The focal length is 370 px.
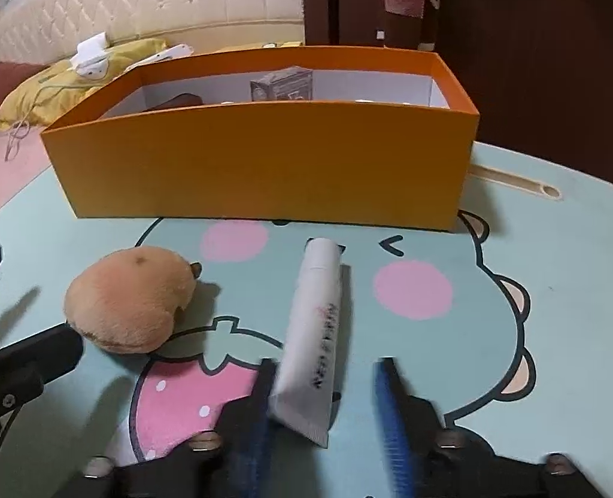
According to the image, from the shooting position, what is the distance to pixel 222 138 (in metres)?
0.163

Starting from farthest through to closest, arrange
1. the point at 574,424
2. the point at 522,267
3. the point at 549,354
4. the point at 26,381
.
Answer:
the point at 522,267, the point at 549,354, the point at 574,424, the point at 26,381

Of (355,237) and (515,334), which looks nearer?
(515,334)

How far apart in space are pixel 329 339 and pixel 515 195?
166mm

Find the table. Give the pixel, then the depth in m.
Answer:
(596,296), 0.146 m

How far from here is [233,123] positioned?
15.7cm

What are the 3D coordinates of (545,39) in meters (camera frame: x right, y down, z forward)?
(0.441, -0.410, 0.504)

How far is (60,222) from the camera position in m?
0.216

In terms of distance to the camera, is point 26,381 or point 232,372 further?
point 232,372

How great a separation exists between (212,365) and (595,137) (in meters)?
0.820

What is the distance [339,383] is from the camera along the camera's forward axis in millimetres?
126

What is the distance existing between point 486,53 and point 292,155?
649 mm

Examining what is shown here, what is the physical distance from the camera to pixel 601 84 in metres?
0.492

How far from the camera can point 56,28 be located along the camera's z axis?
960 millimetres

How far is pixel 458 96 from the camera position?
0.166 metres

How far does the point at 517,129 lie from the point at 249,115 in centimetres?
71.2

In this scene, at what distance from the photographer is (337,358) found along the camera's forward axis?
0.439ft

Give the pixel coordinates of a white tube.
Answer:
(318, 341)

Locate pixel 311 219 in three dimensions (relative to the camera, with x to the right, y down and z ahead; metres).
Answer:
(0.003, -0.015, 0.192)
